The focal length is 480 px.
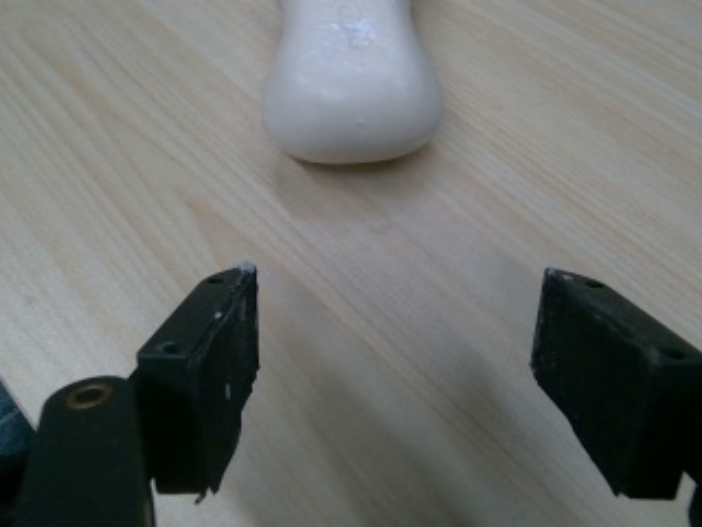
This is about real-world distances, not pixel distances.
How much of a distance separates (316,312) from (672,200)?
10.8 cm

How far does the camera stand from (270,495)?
0.114 metres

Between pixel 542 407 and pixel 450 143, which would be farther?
pixel 450 143

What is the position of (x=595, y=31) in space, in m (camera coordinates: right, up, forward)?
(0.085, 0.080, 0.164)

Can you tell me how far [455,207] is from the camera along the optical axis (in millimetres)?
139

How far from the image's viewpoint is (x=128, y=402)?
0.199 feet

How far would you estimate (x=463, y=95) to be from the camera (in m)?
0.155

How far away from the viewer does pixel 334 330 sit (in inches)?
5.07

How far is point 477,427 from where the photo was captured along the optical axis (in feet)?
0.389

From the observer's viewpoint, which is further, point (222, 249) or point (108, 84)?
point (108, 84)

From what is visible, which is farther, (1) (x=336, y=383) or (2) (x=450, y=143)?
(2) (x=450, y=143)

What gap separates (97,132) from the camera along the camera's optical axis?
6.06 inches

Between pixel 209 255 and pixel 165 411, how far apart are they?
0.251 ft

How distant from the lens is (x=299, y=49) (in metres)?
0.128

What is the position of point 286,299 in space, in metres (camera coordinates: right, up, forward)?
(-0.018, -0.010, 0.132)

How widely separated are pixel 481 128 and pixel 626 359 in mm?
99

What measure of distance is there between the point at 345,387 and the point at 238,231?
0.054 metres

